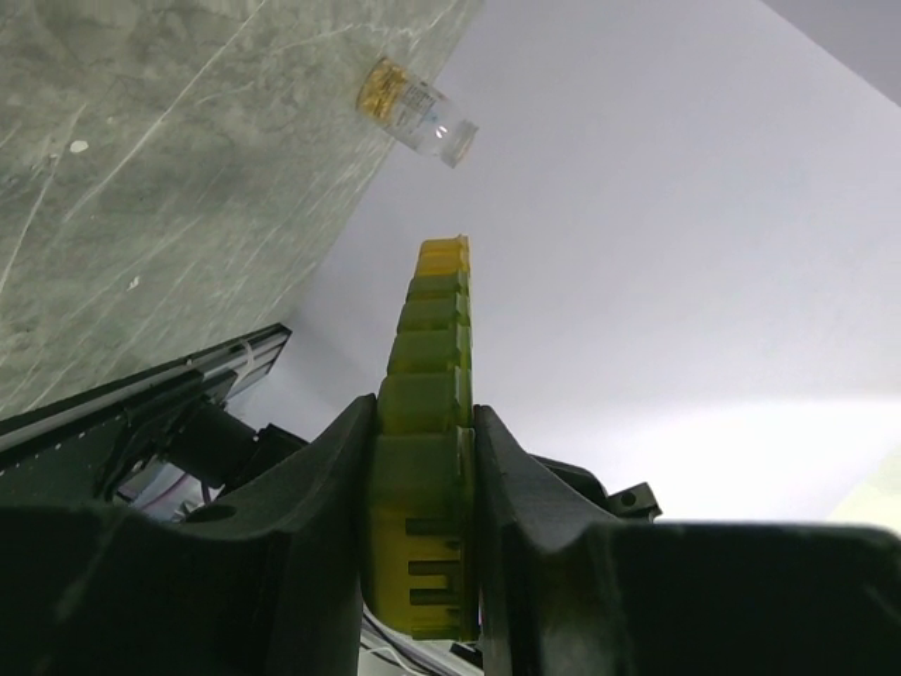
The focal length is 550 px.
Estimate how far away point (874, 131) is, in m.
0.728
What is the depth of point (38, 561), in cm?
3.2
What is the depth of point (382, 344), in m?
0.772
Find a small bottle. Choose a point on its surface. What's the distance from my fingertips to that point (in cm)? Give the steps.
Where the fingertips would meet: at (426, 407), depth ≈ 14.9 cm
Small bottle: at (404, 104), depth ≈ 44.0 cm
Ahead = object depth - fingertip depth = 44.0 - 14.9 = 29.1 cm
Right of the fingertips ≈ -2.9 cm
Down from the fingertips ≈ -20.7 cm
Straight-line distance = √(ahead² + right² + down²) = √(29.1² + (-2.9)² + (-20.7)²) = 35.8 cm
